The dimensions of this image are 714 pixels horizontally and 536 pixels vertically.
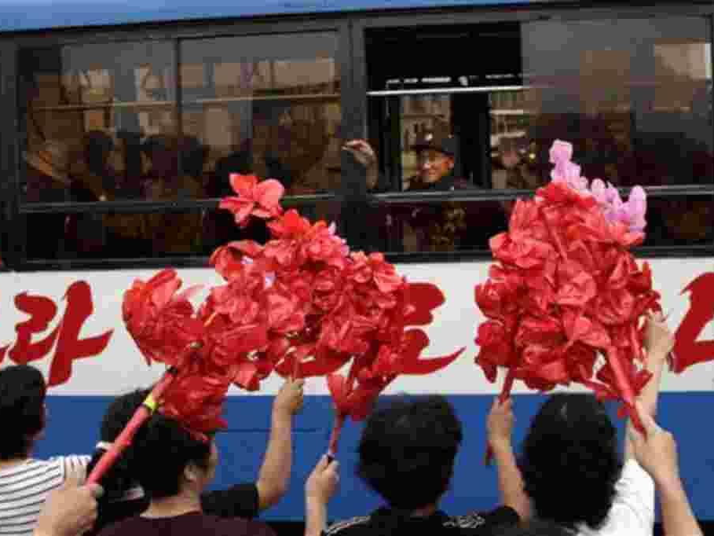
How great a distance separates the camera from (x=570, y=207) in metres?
3.40

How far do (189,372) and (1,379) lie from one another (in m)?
0.83

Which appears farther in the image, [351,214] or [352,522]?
[351,214]

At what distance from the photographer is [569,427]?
3143 millimetres

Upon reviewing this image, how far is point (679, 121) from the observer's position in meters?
6.06

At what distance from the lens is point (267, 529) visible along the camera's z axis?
314 cm

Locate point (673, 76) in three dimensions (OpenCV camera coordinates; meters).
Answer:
(1.43, -0.87, 6.06)

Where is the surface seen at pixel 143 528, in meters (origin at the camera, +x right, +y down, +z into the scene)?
(-0.49, 0.60, 3.08)

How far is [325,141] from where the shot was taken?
626 cm

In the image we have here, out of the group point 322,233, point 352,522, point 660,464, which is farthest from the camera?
point 322,233

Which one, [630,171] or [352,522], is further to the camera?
[630,171]

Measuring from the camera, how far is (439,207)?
618 cm

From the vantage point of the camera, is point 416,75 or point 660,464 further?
point 416,75

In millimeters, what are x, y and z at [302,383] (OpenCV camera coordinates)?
(-163, 341, 3953)

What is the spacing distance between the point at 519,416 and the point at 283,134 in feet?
5.63

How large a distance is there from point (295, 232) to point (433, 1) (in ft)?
8.10

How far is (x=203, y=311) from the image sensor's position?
11.5 ft

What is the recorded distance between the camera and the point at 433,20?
6.12 m

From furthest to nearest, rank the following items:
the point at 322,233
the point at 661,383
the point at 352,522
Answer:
1. the point at 661,383
2. the point at 322,233
3. the point at 352,522

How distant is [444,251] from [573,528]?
10.5 ft

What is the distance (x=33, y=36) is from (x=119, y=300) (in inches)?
53.7

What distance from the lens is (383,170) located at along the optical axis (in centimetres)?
623

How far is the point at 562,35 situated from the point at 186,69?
1775 mm
